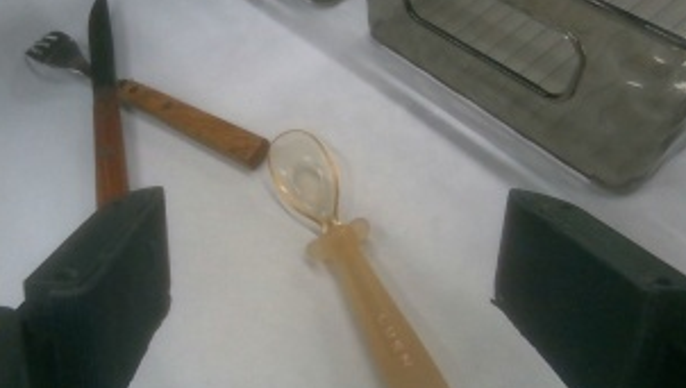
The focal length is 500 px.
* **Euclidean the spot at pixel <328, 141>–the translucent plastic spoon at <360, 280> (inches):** 3.1
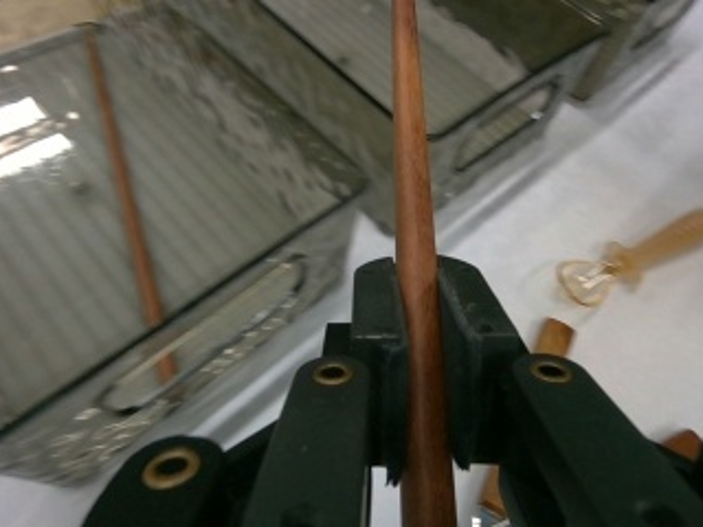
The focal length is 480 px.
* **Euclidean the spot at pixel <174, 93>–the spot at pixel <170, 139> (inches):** 1.2
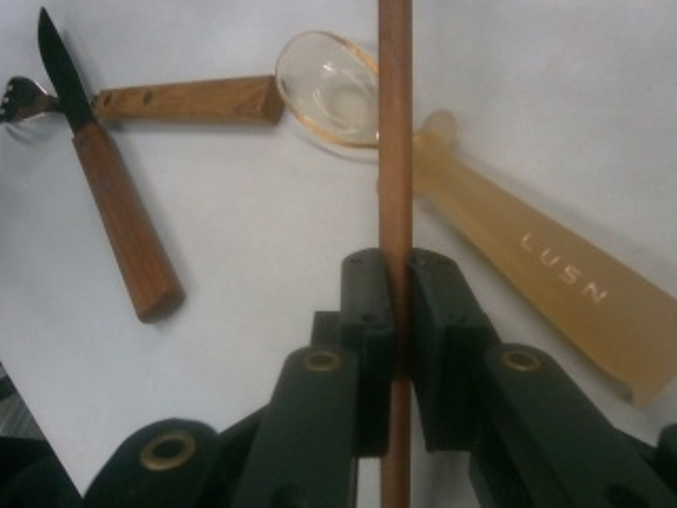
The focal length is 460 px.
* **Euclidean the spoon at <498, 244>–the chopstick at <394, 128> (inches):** 1.3
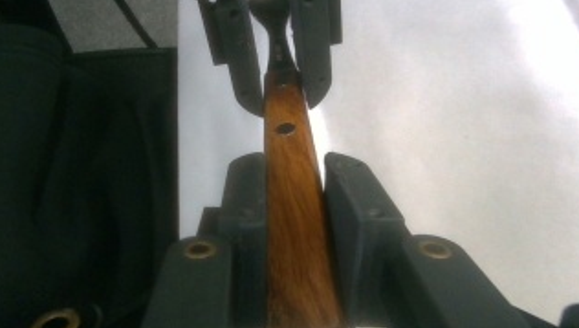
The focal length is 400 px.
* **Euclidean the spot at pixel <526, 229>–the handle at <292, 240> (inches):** 5.8
